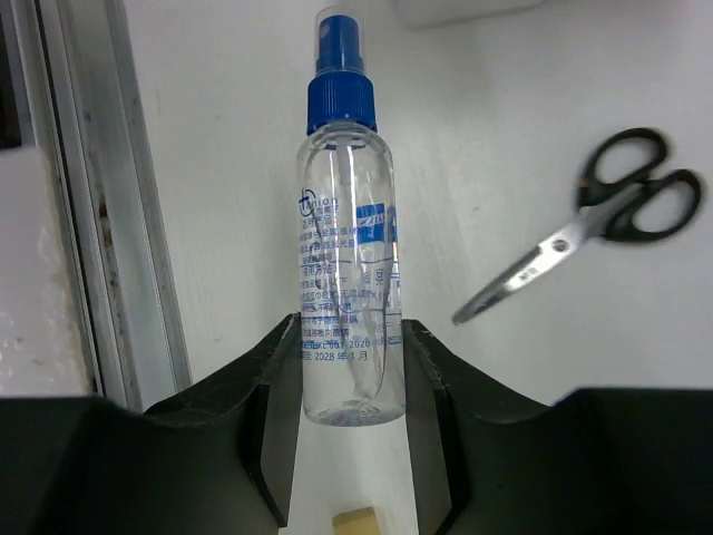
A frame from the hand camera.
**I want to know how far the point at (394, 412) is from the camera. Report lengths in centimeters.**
12.8 centimeters

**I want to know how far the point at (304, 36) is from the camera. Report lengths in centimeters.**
25.7 centimeters

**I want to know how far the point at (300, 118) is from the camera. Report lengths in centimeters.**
25.1 centimeters

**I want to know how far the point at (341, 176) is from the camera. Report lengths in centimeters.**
13.0 centimeters

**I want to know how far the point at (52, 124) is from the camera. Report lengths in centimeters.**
25.5 centimeters

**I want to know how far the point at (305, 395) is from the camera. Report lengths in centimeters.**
12.9 centimeters

